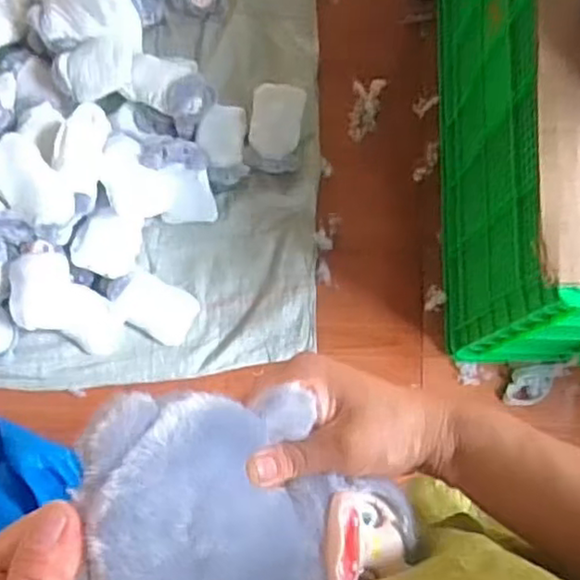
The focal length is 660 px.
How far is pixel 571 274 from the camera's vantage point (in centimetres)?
87.9

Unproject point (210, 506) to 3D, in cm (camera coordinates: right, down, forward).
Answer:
(-3.3, 9.0, 26.8)

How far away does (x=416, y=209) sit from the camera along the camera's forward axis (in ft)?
4.840

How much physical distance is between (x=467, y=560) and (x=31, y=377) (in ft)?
4.137

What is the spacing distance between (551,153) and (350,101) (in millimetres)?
719

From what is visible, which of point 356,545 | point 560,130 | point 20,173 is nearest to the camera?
point 356,545

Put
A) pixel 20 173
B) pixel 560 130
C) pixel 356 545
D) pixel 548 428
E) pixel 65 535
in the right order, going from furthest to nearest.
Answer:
pixel 548 428 → pixel 20 173 → pixel 560 130 → pixel 356 545 → pixel 65 535

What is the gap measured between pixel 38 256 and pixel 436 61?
3.059 ft

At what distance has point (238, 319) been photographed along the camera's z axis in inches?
55.00

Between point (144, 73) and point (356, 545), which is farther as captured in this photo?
point (144, 73)

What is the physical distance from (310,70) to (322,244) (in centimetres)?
35.6

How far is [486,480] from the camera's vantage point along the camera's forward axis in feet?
1.095

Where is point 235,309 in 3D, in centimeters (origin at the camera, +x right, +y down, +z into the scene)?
(-11.1, 4.6, 140.2)

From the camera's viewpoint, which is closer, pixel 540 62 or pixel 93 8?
pixel 540 62

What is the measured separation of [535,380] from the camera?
1.366 m

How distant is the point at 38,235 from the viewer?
4.183 feet

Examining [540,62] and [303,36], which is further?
[303,36]

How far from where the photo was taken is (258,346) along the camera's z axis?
1388mm

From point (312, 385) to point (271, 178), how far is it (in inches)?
45.84

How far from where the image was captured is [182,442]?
272 mm

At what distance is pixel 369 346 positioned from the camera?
145.1 centimetres

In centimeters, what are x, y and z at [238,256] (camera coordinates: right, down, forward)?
(-10.6, -6.5, 143.7)

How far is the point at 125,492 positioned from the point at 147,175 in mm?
1146
